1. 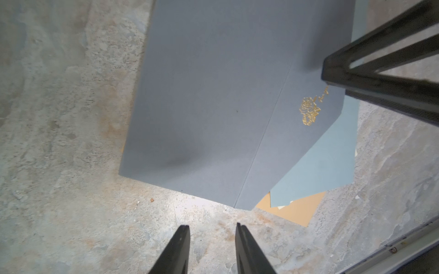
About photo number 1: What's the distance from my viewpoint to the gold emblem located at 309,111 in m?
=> 0.141m
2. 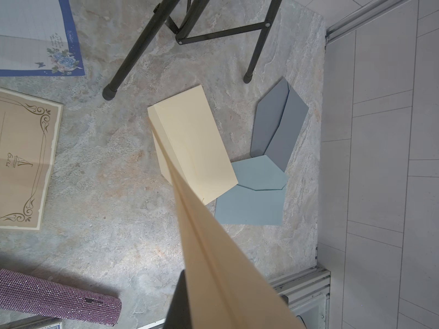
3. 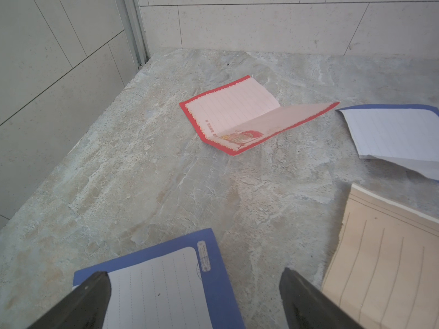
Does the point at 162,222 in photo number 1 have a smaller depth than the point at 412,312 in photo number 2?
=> yes
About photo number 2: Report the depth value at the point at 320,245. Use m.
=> 0.693m
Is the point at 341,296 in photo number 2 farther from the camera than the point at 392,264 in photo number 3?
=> yes
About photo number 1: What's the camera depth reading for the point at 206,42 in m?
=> 0.117m
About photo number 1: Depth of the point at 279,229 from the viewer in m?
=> 0.178m
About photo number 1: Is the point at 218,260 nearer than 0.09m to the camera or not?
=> no
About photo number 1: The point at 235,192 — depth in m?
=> 0.151m
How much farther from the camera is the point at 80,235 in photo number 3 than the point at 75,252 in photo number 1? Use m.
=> 0.020m
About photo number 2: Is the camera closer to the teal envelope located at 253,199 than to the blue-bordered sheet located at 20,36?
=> no
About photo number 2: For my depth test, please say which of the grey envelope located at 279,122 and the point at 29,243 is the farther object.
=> the grey envelope located at 279,122
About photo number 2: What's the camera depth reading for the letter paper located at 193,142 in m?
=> 0.382m
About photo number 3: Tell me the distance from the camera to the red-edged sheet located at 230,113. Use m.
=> 0.257m
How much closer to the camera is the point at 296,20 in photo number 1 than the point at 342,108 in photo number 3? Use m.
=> 0.140m
